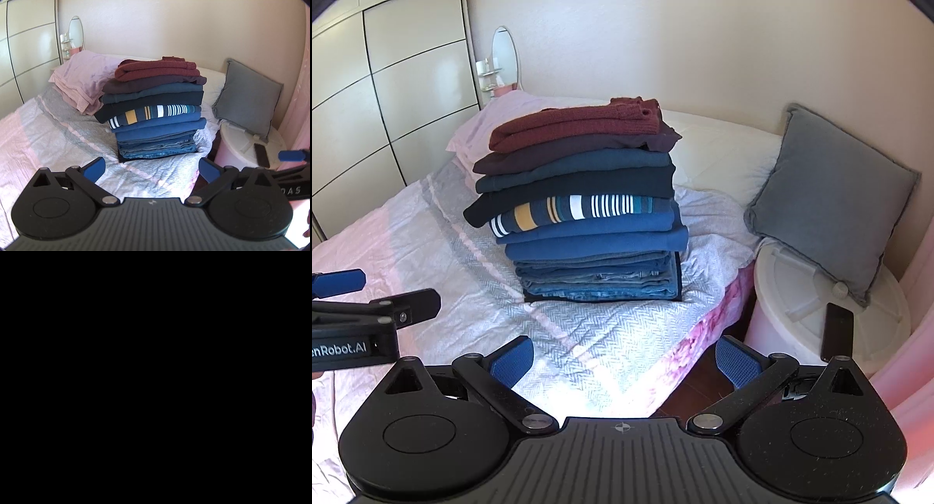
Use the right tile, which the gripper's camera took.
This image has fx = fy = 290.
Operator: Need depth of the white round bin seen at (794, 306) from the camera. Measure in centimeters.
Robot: 51.1 cm
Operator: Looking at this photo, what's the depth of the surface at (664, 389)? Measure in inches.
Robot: 25.9 in
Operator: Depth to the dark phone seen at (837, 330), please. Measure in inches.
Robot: 17.6 in
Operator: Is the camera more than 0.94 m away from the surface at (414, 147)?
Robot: yes
